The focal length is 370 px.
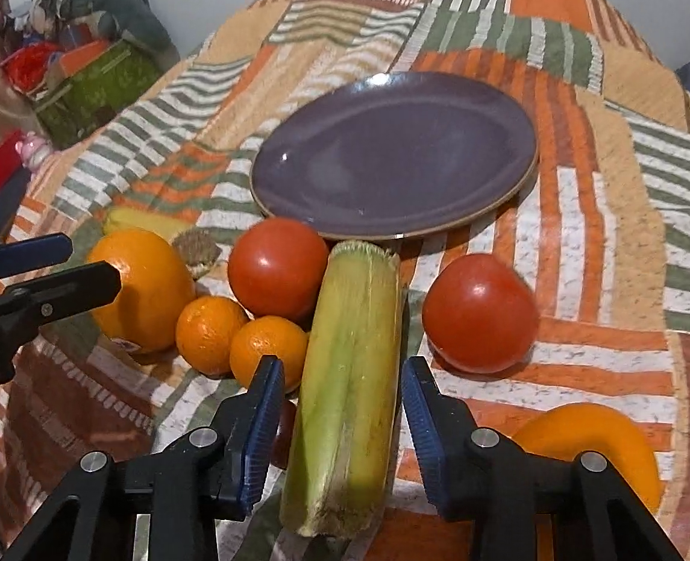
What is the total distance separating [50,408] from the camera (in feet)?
0.502

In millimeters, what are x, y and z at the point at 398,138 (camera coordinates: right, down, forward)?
(37, -98, 243)

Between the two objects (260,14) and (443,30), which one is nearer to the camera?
(443,30)

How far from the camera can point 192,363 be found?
16.1 centimetres

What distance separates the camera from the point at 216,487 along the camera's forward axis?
6.5cm

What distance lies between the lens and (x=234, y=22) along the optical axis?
1.484 ft

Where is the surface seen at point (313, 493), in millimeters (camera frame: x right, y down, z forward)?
(-9, 63, 98)

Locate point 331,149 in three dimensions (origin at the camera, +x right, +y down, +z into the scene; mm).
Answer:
(-9, -92, 252)

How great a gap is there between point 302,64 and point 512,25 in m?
0.246

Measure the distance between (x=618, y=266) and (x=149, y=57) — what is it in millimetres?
1769

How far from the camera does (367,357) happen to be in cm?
12.6

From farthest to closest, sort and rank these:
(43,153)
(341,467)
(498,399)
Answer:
(43,153) → (498,399) → (341,467)

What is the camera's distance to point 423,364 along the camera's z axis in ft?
0.362

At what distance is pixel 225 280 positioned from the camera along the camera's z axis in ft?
0.679

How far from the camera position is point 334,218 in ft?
0.682

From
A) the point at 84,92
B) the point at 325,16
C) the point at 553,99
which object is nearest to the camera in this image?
the point at 553,99

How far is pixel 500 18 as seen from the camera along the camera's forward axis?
33.1 cm

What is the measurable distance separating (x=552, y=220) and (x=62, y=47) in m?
1.739

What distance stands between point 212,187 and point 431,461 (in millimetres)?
250

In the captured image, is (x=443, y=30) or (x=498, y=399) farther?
(x=443, y=30)

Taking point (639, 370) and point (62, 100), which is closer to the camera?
point (639, 370)

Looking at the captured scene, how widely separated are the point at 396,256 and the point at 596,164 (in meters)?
0.160

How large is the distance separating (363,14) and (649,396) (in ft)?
1.618
